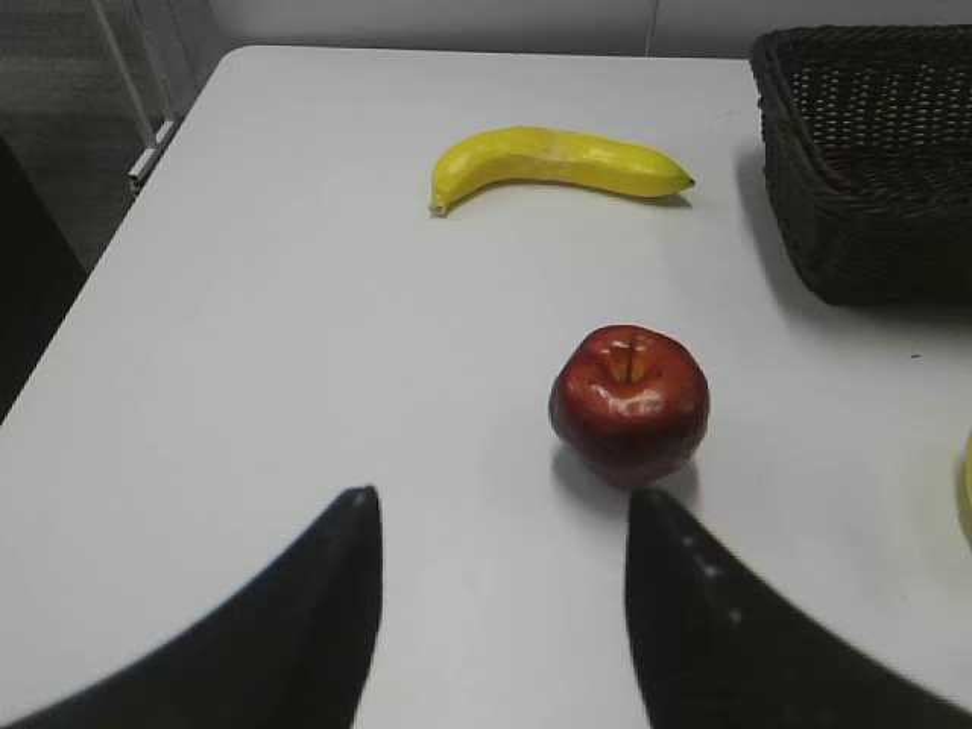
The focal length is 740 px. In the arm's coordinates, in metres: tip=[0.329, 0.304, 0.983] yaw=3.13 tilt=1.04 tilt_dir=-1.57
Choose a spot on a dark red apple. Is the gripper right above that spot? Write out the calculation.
Dark red apple: pixel (629, 400)
Spot straight below the gripper: below the image
Offset right in the image ≈ 0.056 m
Offset up in the image ≈ 0.135 m
Image right, in the arm's axes = (cos(yaw), sin(yaw)) = (cos(3.13), sin(3.13)) = (-1.000, 0.012)
Image up, in the arm's axes = (-sin(yaw), cos(yaw)) = (-0.012, -1.000)
Move = offset right × image right + offset up × image up = 0.056 × (-1.000, 0.012) + 0.135 × (-0.012, -1.000) = (-0.058, -0.134) m
Goal = tip + move = (0.329, 0.304) + (-0.058, -0.134) = (0.271, 0.170) m
Length of the move = √((-0.058)² + (-0.134)²) = 0.146 m
Lined up (within 0.02 m)? 0.146 ≥ 0.02, so no
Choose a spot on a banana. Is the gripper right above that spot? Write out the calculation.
Banana: pixel (553, 164)
Spot straight below the gripper: below the image
Offset right in the image ≈ 0.037 m
Offset up in the image ≈ 0.362 m
Image right, in the arm's axes = (cos(yaw), sin(yaw)) = (cos(3.13), sin(3.13)) = (-1.000, 0.012)
Image up, in the arm's axes = (-sin(yaw), cos(yaw)) = (-0.012, -1.000)
Move = offset right × image right + offset up × image up = 0.037 × (-1.000, 0.012) + 0.362 × (-0.012, -1.000) = (-0.041, -0.362) m
Goal = tip + move = (0.329, 0.304) + (-0.041, -0.362) = (0.288, -0.058) m
Length of the move = √((-0.041)² + (-0.362)²) = 0.364 m
Lined up (within 0.02 m)? 0.364 ≥ 0.02, so no
